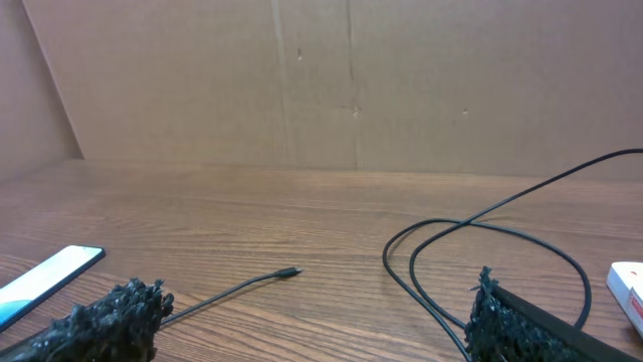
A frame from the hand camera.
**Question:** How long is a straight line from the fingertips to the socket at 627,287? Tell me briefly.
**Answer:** Looks like 34.8 centimeters.

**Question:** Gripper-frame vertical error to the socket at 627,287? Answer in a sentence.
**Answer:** It's 13.9 centimeters down.

